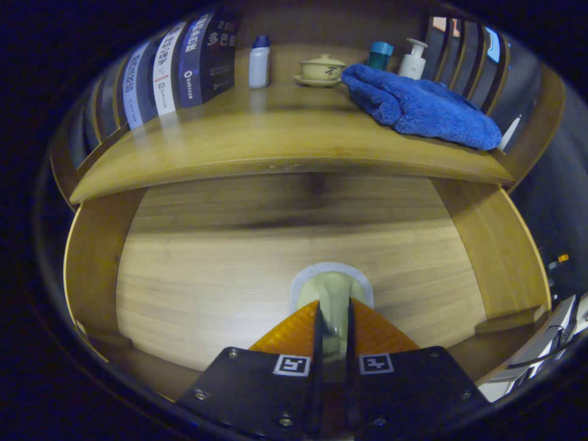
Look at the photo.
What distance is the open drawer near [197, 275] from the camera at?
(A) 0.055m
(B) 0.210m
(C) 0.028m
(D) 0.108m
(B) 0.210m
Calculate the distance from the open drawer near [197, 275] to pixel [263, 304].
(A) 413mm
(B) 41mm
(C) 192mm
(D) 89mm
(D) 89mm
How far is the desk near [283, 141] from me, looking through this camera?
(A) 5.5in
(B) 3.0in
(A) 5.5in
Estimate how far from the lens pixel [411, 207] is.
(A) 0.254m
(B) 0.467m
(A) 0.254m
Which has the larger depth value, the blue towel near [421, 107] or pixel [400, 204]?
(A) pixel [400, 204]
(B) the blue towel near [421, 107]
(A) pixel [400, 204]
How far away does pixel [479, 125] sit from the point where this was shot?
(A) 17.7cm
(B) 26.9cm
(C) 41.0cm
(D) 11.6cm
(D) 11.6cm
